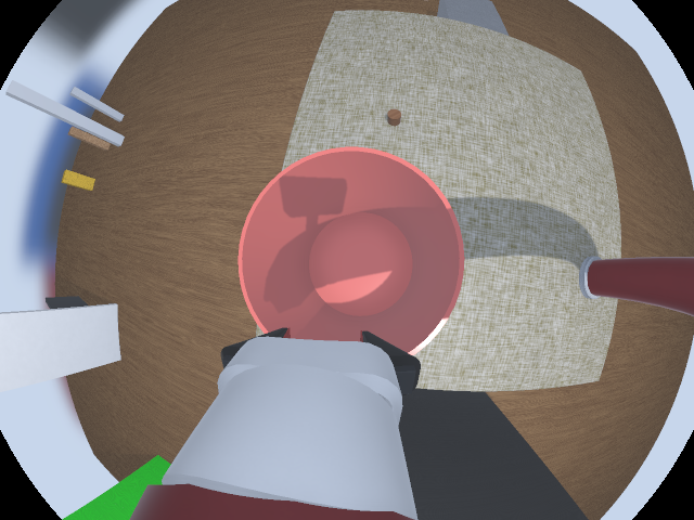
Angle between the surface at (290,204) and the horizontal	86 degrees
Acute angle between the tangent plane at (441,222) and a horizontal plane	87 degrees
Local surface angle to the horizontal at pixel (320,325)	84 degrees
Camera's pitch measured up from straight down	8 degrees
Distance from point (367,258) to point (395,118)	25 centimeters
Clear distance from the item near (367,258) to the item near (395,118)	17 centimeters
